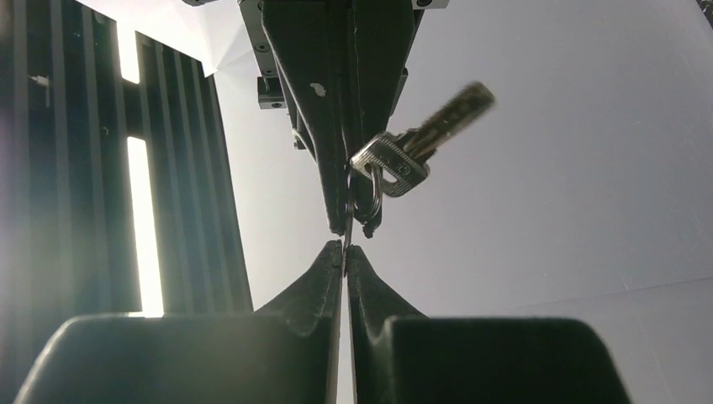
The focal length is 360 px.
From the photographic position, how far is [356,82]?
0.412ft

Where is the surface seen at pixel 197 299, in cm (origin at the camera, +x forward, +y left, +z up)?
(280.8, 118.5, -72.6)

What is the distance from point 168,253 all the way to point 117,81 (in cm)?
134.1

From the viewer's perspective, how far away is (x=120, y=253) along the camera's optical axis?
242.8cm

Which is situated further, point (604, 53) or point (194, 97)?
point (194, 97)

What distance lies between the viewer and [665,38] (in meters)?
0.593

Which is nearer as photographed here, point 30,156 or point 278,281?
point 278,281

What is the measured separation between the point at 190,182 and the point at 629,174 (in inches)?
118.57

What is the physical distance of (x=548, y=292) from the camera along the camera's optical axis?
0.614 meters

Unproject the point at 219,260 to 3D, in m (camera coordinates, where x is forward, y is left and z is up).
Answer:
(3.059, 1.095, -0.463)

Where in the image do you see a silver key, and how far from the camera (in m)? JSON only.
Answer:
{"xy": [404, 155], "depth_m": 0.113}

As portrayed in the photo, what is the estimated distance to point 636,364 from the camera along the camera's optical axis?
0.553 meters

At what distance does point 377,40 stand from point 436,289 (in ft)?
2.053

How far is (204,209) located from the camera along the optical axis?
10.039 ft

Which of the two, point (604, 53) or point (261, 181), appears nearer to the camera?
point (604, 53)

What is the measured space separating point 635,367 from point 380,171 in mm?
666

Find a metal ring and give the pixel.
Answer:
(375, 195)

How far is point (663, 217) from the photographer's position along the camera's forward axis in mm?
562

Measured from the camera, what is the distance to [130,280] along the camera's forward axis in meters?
2.442
